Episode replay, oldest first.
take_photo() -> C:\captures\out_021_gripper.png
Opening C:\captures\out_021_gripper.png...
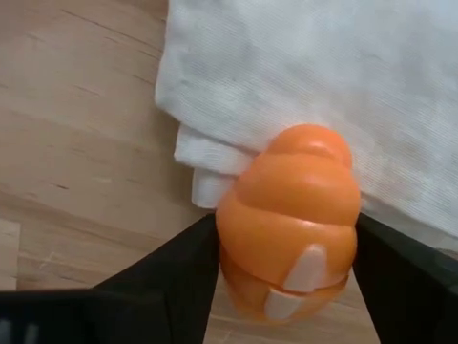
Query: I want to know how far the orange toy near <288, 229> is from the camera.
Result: 8.0 cm
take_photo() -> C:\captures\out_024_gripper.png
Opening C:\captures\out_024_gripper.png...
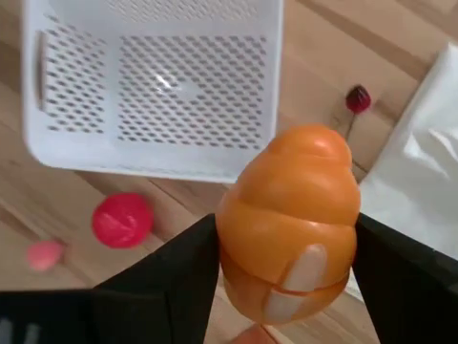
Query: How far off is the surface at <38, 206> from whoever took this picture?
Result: 36.3 cm
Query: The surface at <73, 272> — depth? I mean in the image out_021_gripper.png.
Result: 13.4 cm
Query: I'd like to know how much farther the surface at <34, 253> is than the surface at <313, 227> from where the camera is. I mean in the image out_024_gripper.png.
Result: 25.7 cm
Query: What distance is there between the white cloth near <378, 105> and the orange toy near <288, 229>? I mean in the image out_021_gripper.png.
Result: 4.9 cm
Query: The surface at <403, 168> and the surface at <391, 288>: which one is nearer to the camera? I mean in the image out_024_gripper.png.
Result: The surface at <391, 288>
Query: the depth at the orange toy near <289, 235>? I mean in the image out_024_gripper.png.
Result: 7.9 cm
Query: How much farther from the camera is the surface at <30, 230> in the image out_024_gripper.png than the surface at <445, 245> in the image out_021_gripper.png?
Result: 25.9 cm
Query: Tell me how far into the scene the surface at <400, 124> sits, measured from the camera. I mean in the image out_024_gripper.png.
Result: 25.6 cm
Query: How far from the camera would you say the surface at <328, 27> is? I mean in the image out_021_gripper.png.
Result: 8.6 cm
